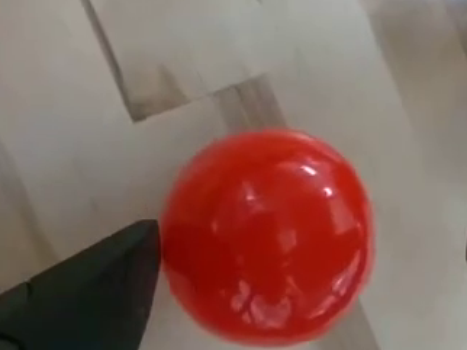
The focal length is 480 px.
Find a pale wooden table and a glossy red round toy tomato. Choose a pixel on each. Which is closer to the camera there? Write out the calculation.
Pale wooden table: pixel (258, 32), depth ≈ 15.5 cm
Glossy red round toy tomato: pixel (267, 237), depth ≈ 11.0 cm
Compare the depths: 11.0 < 15.5
Closer to the camera: glossy red round toy tomato
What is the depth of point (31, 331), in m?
0.061
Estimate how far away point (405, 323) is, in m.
0.167
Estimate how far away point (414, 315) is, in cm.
16.8
